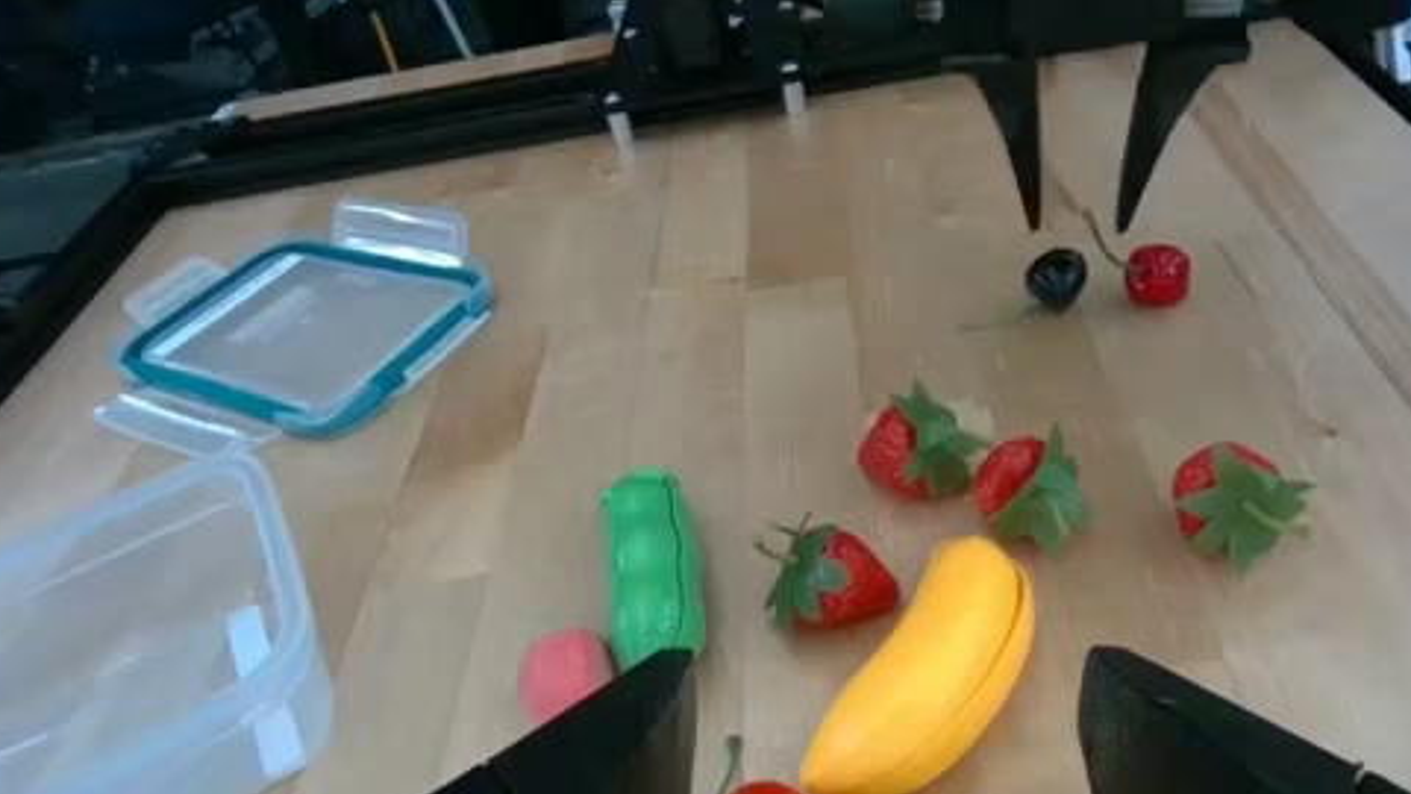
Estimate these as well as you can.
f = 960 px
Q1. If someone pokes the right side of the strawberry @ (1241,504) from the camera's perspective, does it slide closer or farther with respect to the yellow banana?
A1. closer

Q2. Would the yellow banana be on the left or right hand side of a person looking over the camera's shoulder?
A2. right

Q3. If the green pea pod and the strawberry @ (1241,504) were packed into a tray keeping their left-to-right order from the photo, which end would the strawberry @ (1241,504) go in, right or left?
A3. right

